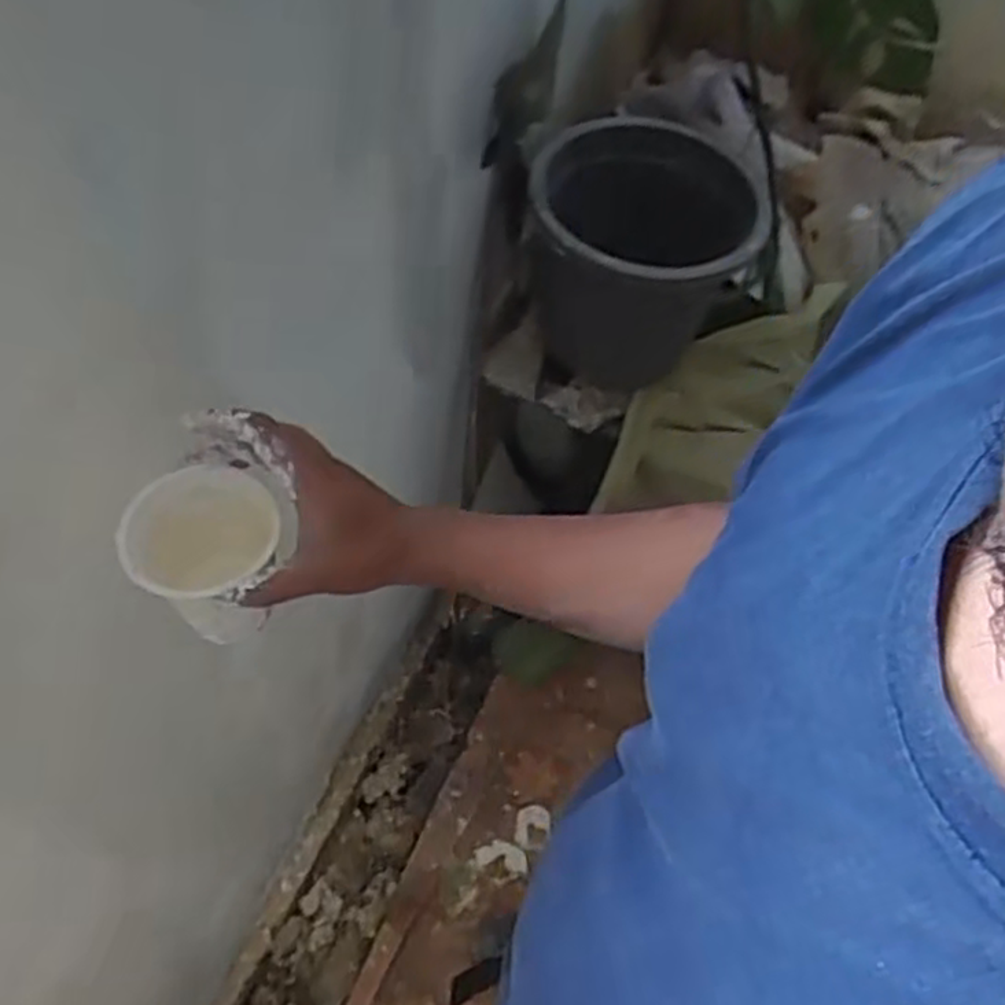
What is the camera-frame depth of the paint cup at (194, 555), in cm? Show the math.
Opposite edges: (114, 540), (296, 540)
Real span parallel to the image plane ≈ 11.2 cm
Span in the image = 296 - 114 = 182 px
Focal length ≈ 920 px
Distance from the camera = focal length · real span / span in the image = 920 · 11.2 / 182 = 56.6 cm
